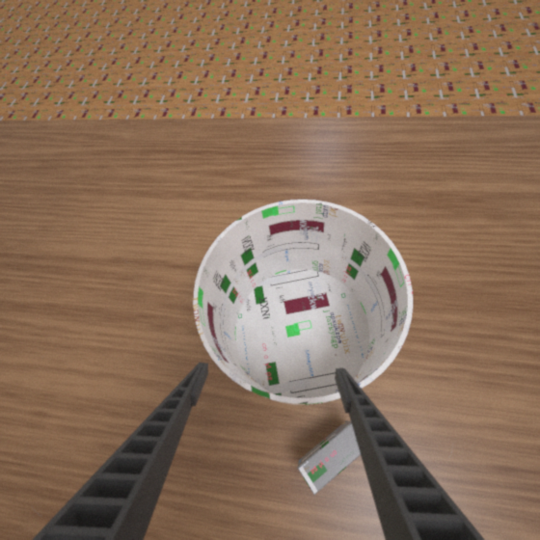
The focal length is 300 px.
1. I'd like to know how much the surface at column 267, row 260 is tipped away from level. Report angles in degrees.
88
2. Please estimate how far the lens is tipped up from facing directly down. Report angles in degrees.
26
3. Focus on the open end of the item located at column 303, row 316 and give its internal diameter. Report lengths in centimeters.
13.8
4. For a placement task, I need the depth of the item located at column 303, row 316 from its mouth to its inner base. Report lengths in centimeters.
11.2
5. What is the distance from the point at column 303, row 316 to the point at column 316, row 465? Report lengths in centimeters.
12.9
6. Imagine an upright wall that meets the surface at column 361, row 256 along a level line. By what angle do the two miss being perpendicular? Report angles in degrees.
89
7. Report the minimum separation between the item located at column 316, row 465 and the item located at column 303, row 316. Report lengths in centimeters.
1.9
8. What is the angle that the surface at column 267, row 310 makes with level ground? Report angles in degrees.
0
